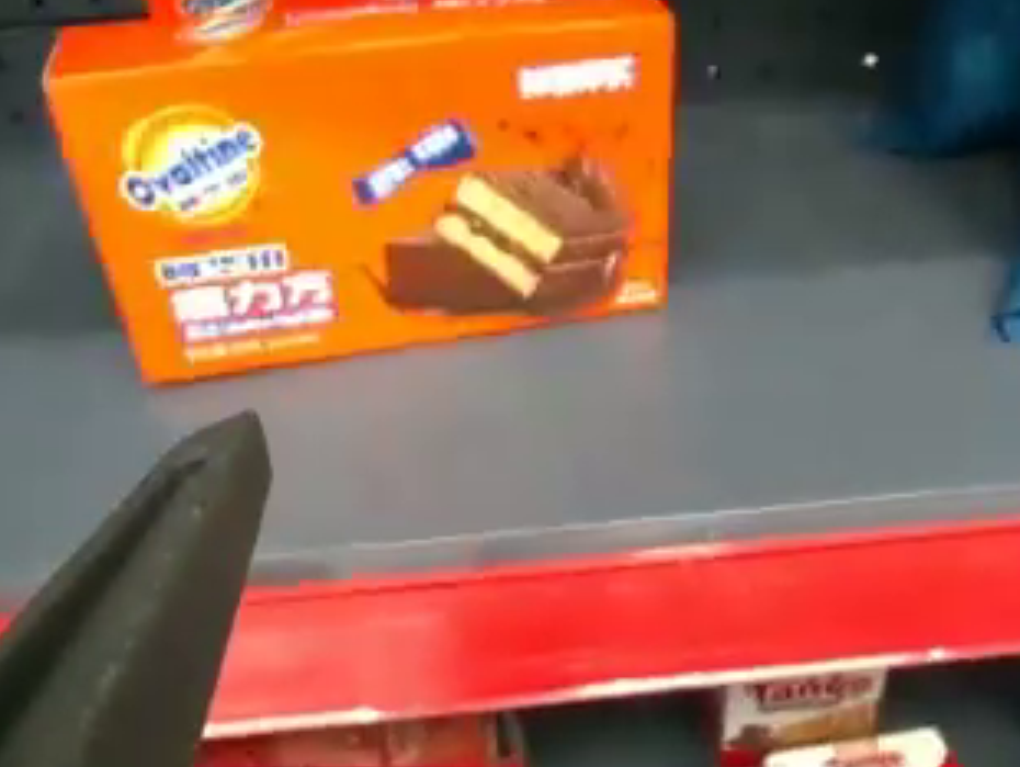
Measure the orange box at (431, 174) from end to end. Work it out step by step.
Actual span ≈ 18.1 cm
Opposite edges: (84, 207), (670, 153)
Apparent span = sqrt((670 - 84)^2 + (207 - 153)^2) = 588 px
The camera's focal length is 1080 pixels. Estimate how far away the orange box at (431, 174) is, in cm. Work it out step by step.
Depth = focal length * actual span / apparent span = 1080 * 18.1 / 588 = 33.2 cm
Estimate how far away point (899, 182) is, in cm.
46.5
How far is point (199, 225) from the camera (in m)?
0.324
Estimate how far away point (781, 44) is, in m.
0.520
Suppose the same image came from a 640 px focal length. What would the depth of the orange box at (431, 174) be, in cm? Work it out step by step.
Depth = focal length * actual span / apparent span = 640 * 18.1 / 588 = 19.7 cm
